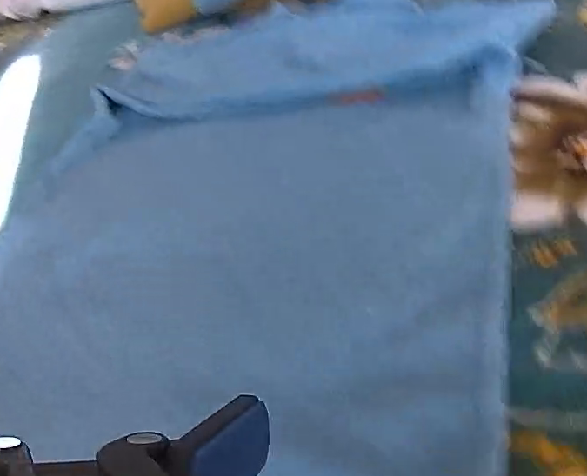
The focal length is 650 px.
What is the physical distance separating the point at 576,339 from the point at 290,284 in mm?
126

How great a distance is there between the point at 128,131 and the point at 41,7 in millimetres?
559

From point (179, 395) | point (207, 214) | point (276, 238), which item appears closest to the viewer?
point (179, 395)

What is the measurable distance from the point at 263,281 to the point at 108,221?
124 mm

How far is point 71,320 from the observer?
31.1 centimetres

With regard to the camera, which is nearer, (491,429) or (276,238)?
(491,429)

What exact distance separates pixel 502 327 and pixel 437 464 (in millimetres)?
65

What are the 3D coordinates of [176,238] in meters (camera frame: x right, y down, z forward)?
(-0.063, 0.000, 0.341)

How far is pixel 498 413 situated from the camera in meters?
0.207

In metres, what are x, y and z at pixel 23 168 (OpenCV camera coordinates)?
(-0.221, -0.054, 0.492)

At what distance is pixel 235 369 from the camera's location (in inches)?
10.18

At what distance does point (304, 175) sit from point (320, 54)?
0.131 metres

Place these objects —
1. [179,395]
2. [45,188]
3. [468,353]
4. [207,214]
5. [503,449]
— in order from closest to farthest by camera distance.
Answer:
[503,449] < [468,353] < [179,395] < [207,214] < [45,188]

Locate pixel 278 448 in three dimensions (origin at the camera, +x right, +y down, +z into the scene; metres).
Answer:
(-0.007, 0.074, 0.223)

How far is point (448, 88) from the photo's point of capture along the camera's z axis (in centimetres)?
38.1

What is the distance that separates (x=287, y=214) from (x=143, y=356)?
0.105 m

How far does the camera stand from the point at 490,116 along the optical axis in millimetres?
347

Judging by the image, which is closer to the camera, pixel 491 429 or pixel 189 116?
pixel 491 429

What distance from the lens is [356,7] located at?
1.554 feet

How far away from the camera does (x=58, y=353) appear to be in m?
0.294

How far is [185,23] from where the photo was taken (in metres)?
0.669

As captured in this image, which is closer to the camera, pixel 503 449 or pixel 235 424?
pixel 235 424

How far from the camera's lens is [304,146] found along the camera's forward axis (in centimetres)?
38.5
